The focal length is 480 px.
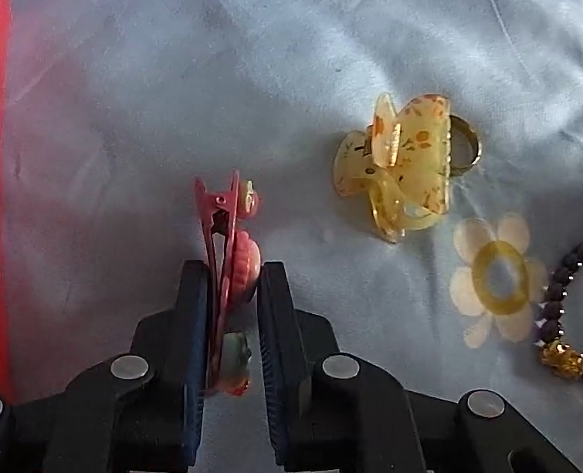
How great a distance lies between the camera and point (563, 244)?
6.38 inches

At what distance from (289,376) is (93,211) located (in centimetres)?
8.0

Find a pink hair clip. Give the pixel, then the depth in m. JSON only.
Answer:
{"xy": [225, 228], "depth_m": 0.126}

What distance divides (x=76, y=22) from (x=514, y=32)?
190mm

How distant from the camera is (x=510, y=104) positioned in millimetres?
178

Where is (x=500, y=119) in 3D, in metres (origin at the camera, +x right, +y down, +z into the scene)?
(0.085, -0.044, 0.174)

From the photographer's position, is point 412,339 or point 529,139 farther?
point 529,139

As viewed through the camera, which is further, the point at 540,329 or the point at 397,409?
the point at 540,329

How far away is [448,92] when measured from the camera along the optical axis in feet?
0.566

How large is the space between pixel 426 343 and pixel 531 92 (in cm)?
12.2

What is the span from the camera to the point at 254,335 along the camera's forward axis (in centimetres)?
12.6

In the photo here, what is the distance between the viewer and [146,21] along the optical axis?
0.153 metres

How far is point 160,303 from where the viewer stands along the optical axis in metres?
0.125

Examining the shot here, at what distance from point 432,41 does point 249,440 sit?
6.29 inches

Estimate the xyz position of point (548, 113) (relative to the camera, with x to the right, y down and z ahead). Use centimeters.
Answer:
(11.4, -4.9, 18.2)

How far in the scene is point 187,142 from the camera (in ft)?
0.470

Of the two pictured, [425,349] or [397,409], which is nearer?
[397,409]

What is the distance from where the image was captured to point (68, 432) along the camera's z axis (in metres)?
0.063
